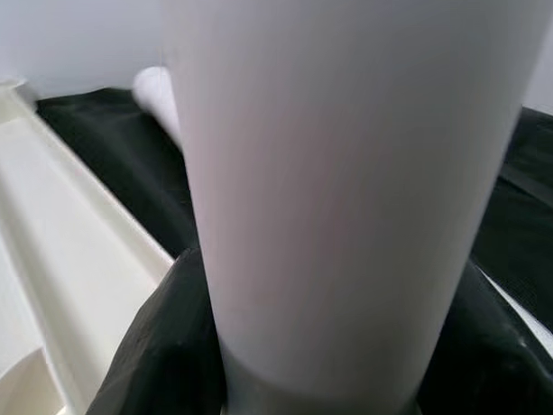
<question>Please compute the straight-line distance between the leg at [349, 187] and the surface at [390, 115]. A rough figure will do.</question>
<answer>distance from the leg at [349, 187] to the surface at [390, 115] is roughly 1 cm</answer>
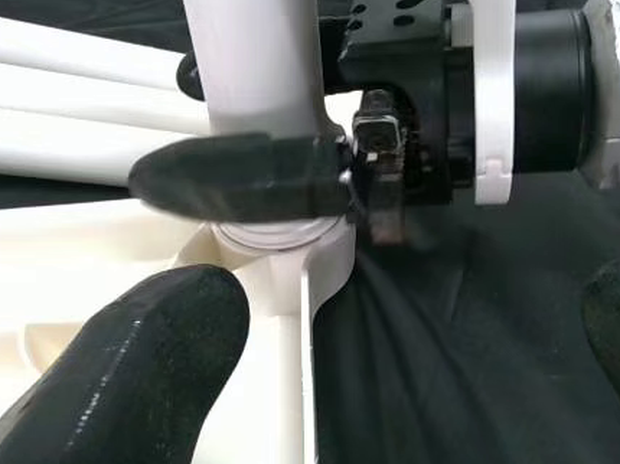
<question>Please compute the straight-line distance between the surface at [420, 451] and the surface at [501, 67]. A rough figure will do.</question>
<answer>distance from the surface at [420, 451] to the surface at [501, 67] is roughly 12 cm</answer>
